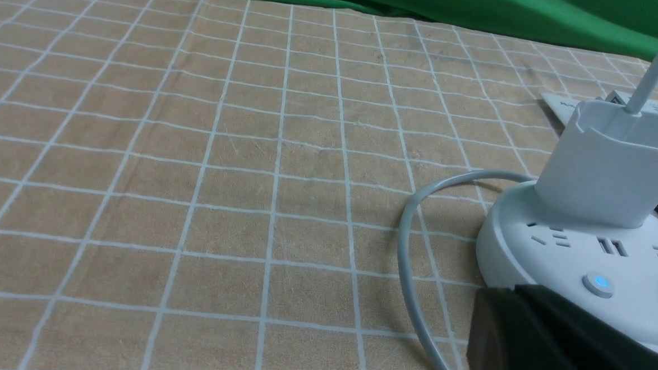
Question: What's the depth of the surface at column 176, row 40 in this frame?
Answer: 49.4 centimetres

Question: What's the depth of the surface at column 63, row 244 in this frame?
Answer: 27.3 centimetres

Question: What's the depth of the surface at column 32, row 162 in this frame?
Answer: 32.1 centimetres

